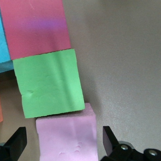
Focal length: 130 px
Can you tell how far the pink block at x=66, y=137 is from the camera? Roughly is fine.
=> I'd estimate 12 cm.
